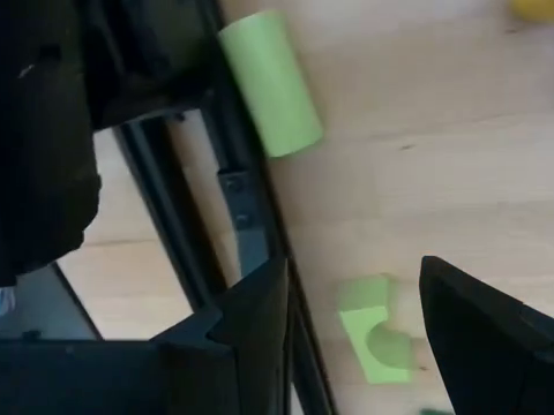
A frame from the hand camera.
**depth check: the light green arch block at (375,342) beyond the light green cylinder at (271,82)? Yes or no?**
yes

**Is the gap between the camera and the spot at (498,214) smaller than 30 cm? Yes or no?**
yes

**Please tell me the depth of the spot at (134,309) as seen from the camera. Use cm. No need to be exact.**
32 cm

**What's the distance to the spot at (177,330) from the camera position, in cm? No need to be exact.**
7 cm

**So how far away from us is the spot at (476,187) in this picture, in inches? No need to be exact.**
7 in

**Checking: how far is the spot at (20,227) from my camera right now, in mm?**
83 mm

